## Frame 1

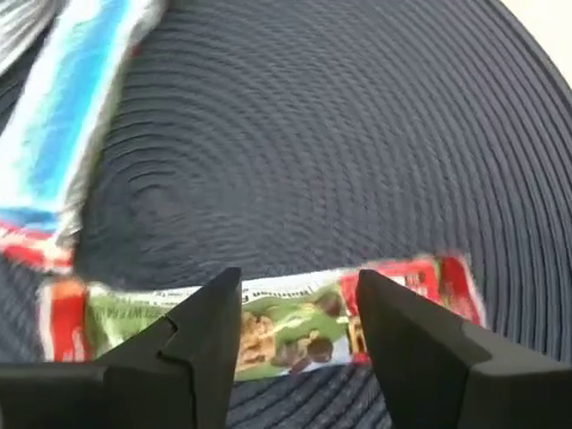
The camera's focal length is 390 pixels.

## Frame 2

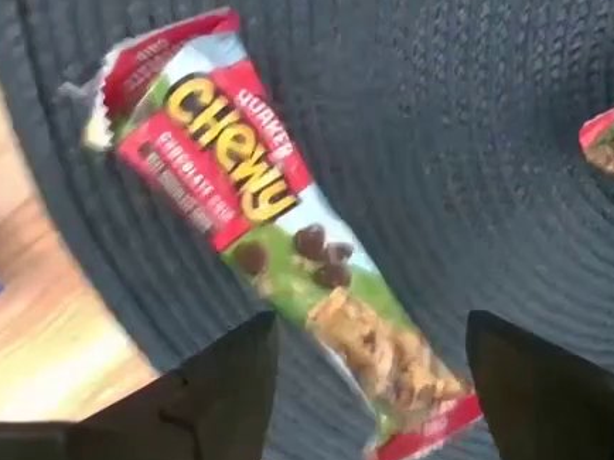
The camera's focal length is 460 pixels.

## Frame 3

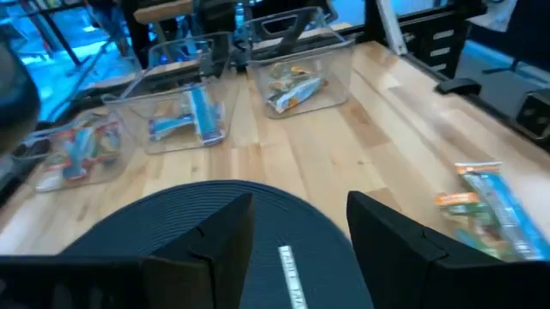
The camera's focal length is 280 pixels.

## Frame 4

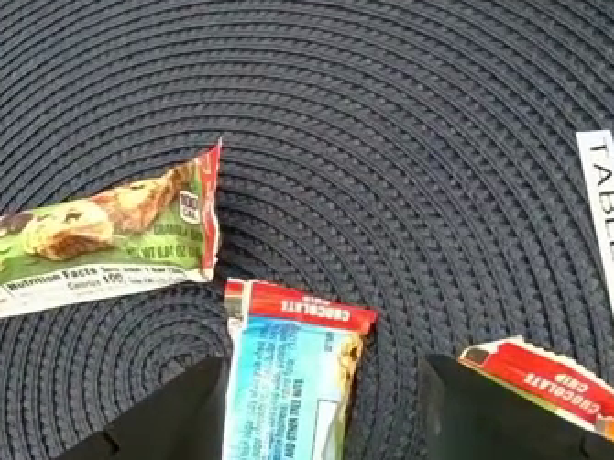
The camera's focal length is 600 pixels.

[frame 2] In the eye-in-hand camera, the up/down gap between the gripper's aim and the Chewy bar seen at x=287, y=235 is 1 inch up.
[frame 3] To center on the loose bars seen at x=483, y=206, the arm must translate right.
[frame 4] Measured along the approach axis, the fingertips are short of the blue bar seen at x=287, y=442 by 1 inch.
